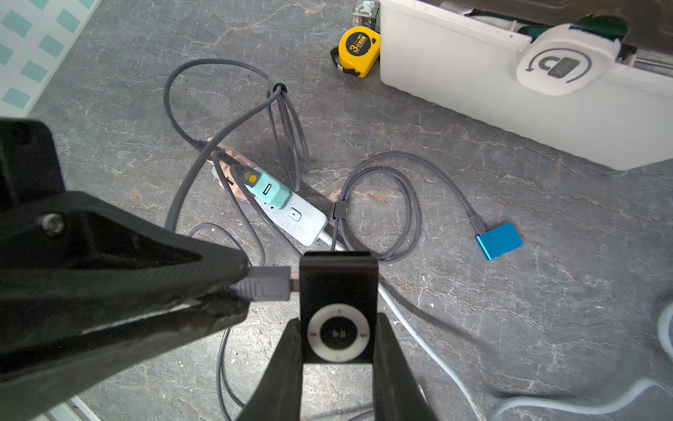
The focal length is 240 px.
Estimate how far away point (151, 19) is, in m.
0.43
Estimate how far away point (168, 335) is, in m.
0.07
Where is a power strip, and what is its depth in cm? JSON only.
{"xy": [298, 218], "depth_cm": 29.5}
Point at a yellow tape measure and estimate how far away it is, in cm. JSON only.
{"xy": [358, 48], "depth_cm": 32.6}
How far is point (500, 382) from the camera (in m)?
0.26
